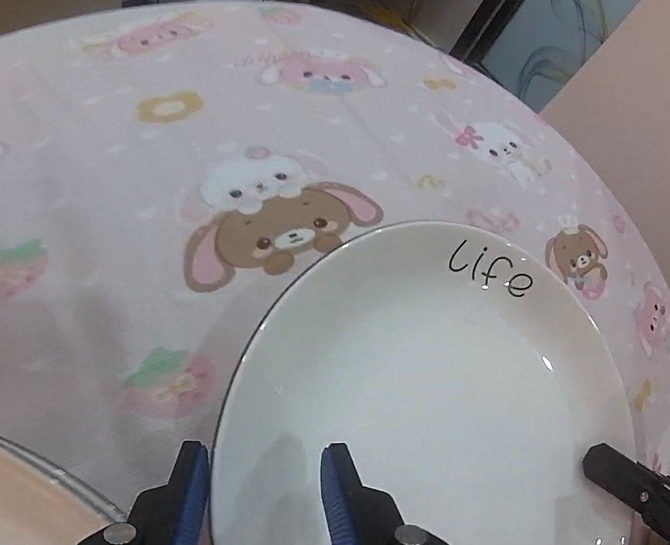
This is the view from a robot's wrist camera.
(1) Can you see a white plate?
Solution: Yes.
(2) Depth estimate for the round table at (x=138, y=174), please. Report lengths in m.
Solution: 0.172 m.
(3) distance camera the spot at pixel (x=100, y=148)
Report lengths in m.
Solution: 0.172 m.
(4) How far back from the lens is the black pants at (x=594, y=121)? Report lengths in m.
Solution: Not in the image.
